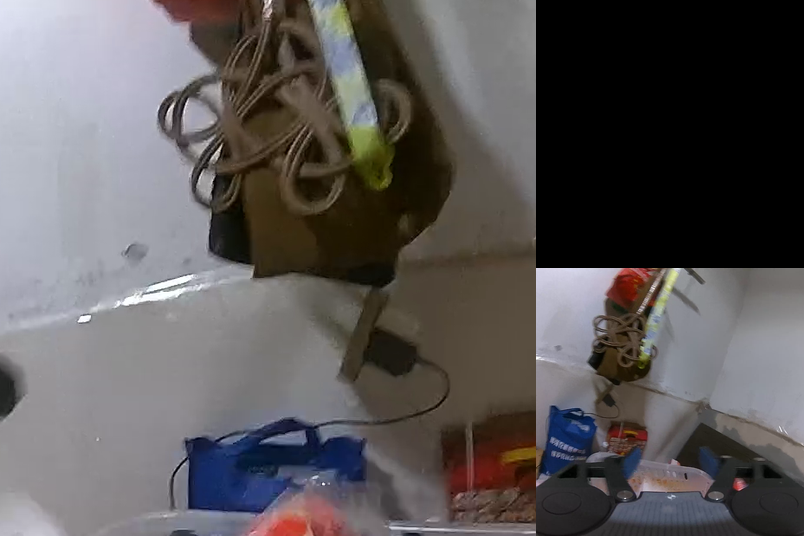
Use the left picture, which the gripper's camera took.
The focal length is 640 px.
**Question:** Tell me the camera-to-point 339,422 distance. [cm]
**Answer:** 91.0

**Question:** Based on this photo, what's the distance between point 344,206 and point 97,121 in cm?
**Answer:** 48.0

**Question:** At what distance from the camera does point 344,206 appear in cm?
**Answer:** 66.8

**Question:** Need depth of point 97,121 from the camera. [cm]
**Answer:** 96.2

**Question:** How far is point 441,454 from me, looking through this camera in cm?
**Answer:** 89.0

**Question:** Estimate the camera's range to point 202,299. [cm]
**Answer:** 93.6

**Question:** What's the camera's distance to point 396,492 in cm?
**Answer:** 90.1

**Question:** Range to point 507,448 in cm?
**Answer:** 85.7

